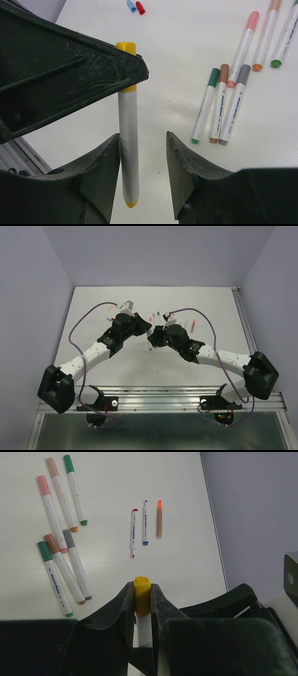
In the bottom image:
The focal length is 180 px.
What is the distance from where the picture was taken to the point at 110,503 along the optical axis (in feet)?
1.20

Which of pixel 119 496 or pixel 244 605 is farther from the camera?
pixel 119 496

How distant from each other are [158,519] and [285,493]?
43.9 centimetres

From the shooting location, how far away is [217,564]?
0.65m

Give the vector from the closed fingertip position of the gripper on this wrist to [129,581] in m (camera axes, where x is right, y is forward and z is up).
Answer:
(-0.038, 0.226, -0.013)

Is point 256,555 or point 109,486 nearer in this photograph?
point 109,486

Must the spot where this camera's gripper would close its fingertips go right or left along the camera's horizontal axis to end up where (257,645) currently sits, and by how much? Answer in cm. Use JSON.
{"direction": "right", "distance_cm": 2.4}

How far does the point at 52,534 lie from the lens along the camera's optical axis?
28.4 centimetres

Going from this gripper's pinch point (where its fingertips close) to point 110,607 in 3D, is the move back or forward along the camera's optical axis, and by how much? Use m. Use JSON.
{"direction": "back", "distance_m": 0.056}

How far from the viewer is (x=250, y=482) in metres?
0.63

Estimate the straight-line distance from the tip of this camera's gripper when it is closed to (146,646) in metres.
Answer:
0.05

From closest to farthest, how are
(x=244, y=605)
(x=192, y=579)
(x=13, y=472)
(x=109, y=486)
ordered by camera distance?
(x=244, y=605)
(x=13, y=472)
(x=109, y=486)
(x=192, y=579)

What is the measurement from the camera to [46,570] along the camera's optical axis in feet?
0.89

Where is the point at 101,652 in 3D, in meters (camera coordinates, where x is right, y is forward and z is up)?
(-0.015, 0.055, -0.026)

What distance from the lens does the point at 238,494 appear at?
0.67 m

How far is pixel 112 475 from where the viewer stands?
0.38 meters

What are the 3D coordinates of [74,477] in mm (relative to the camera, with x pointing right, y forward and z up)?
(-131, 312, 154)

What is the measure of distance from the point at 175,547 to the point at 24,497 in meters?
0.35

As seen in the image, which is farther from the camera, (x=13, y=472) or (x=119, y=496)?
(x=119, y=496)

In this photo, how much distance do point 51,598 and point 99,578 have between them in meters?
0.09

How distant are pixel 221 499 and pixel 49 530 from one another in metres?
0.65

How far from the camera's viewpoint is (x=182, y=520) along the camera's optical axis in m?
0.53

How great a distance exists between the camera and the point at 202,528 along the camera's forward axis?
612 mm

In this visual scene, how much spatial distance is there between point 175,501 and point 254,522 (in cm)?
32.2

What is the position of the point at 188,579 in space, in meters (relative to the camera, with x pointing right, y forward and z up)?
(0.110, 0.520, -0.036)

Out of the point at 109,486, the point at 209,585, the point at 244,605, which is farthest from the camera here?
the point at 209,585

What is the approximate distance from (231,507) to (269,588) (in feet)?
1.08
